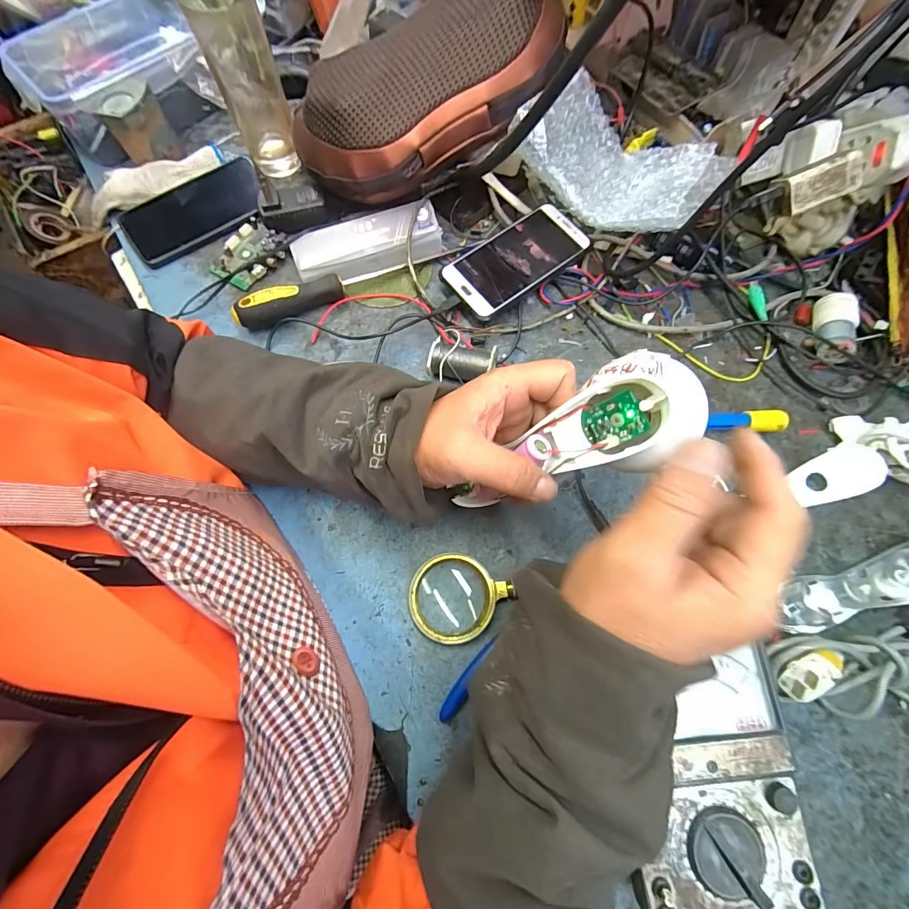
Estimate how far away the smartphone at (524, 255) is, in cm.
44.0
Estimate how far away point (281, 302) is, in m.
0.404
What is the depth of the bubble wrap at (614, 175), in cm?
38.2
